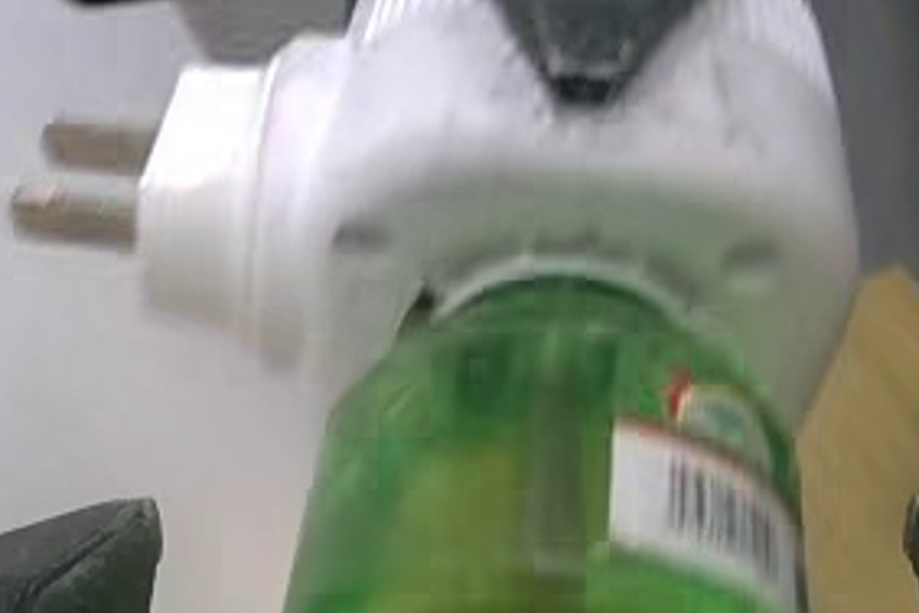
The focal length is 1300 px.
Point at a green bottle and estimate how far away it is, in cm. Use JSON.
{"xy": [549, 608], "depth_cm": 9.0}
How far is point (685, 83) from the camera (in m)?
0.11
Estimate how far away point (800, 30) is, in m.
0.12
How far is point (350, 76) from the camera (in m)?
0.12
